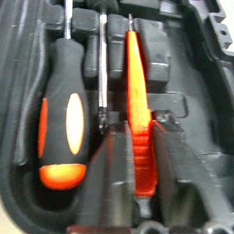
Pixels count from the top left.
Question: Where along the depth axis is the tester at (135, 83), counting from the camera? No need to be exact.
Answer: 0.11 m

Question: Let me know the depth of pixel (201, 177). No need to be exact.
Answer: 0.06 m

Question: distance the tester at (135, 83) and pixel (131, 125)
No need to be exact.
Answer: 0.03 m

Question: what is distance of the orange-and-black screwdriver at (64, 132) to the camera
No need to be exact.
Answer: 0.09 m

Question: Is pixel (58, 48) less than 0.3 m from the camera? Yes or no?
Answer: Yes

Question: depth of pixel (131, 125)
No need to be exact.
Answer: 0.10 m

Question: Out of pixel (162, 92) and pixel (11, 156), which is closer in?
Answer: Pixel (11, 156)

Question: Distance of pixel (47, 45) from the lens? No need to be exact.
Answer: 0.12 m

